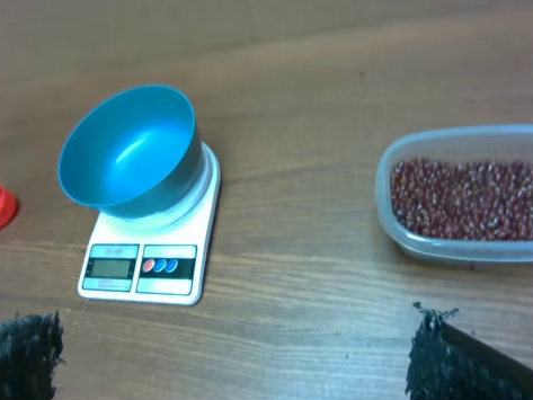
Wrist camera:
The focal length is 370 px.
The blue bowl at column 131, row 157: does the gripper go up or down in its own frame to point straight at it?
down
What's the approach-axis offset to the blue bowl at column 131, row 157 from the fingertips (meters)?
0.380 m
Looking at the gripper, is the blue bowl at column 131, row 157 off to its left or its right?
left
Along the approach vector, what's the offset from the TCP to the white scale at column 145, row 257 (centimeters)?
27.6 cm
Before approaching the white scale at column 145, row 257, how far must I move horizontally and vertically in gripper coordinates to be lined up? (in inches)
left 4.2 in and down 6.2 in
